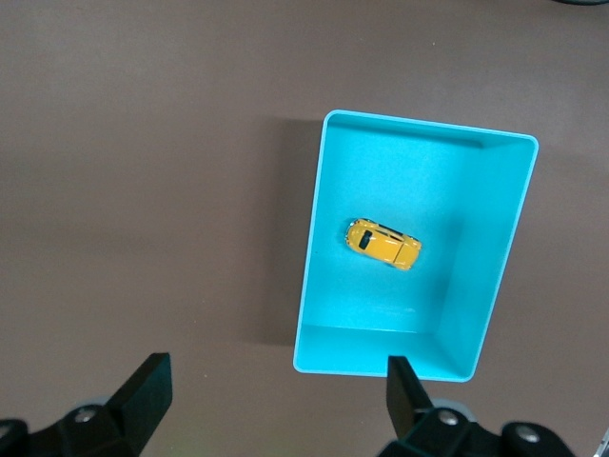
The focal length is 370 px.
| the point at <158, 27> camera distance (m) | 0.442 |
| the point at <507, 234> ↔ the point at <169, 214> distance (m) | 0.429 |
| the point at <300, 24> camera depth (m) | 0.451 |
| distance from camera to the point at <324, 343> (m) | 0.518 |
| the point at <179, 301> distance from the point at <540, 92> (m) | 0.577 |
